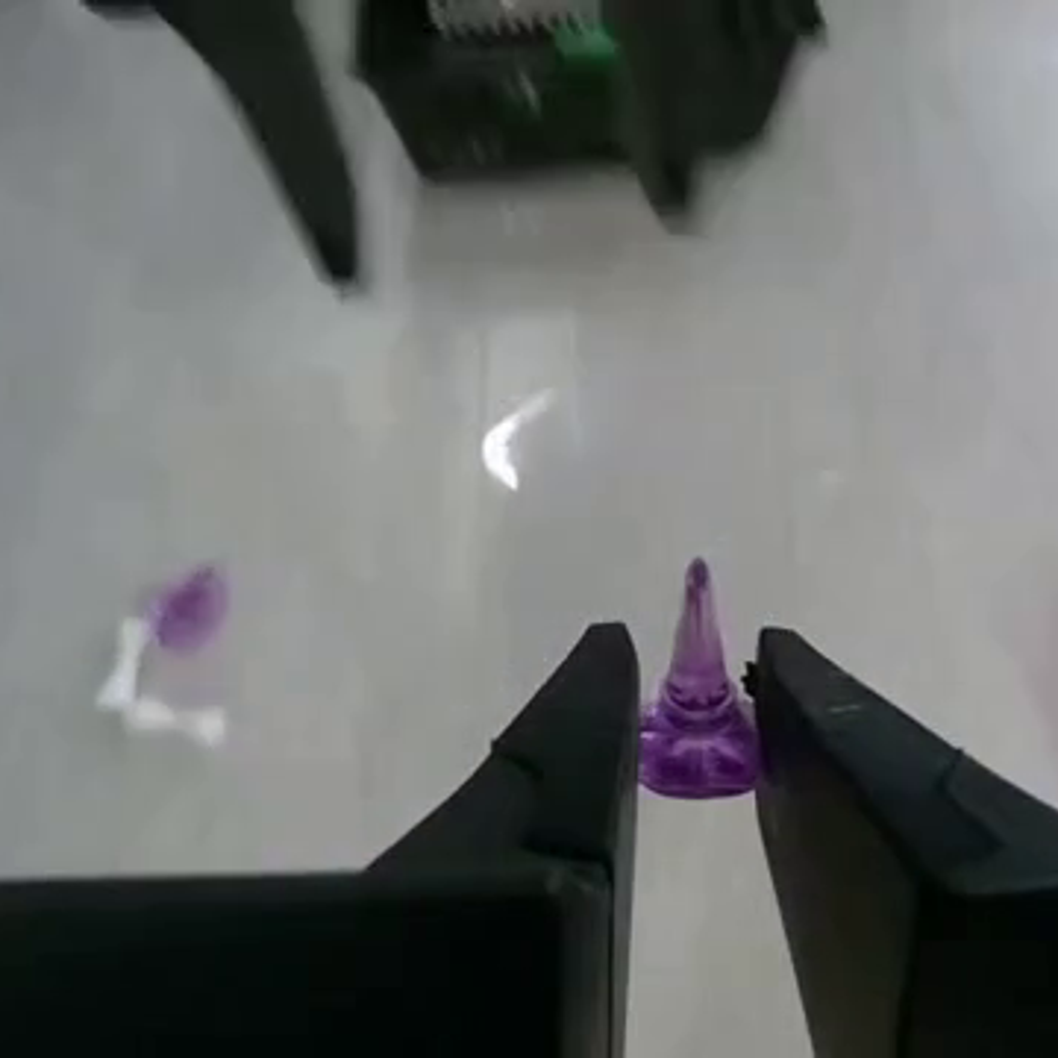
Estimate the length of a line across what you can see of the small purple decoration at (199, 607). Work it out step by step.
Real span ≈ 2.1 cm
Edges: (155, 632), (227, 592)
Span in the image = sqrt((227 - 155)^2 + (632 - 592)^2) = 82 px
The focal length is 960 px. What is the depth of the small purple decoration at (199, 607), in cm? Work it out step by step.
Depth = focal length * real span / span in the image = 960 * 2.1 / 82 = 24.6 cm
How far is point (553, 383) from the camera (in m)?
0.301
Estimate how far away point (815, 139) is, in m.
0.365
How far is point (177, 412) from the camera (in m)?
0.297
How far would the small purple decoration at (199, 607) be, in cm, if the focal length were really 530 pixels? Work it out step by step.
Depth = focal length * real span / span in the image = 530 * 2.1 / 82 = 13.6 cm
